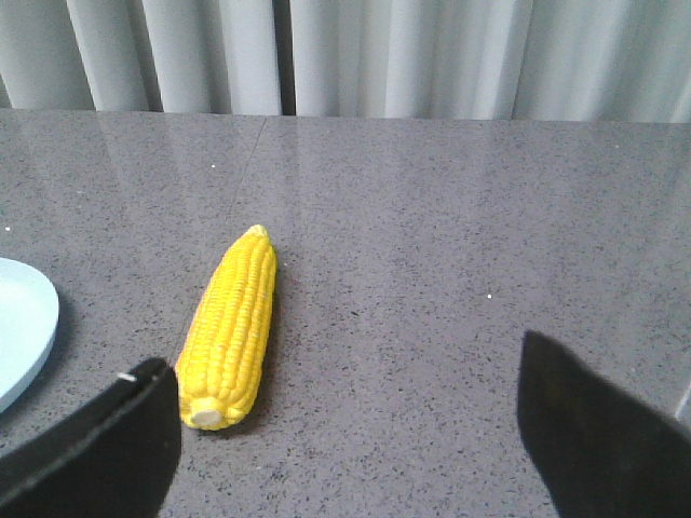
Query: I'm aiming for the corn at pixel <221, 356>: left or right from here? Answer in JSON.
Result: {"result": "left"}
Query: how much further forward from the gripper tips to the corn at pixel <221, 356>
Answer in mm. Roughly is fine. Answer in JSON.
Result: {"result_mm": 160}
